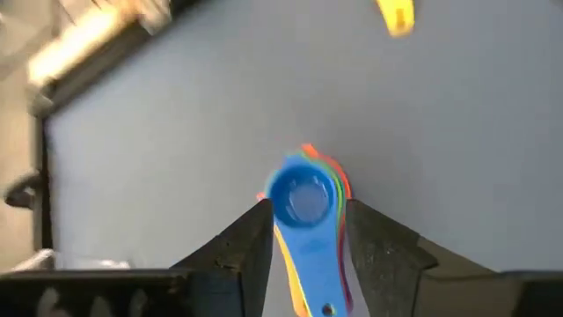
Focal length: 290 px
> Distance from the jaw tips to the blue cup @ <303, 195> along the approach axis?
139 millimeters from the fingertips.
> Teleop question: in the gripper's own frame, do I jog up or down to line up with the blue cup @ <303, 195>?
Move down.
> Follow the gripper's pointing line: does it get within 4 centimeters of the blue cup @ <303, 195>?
No.
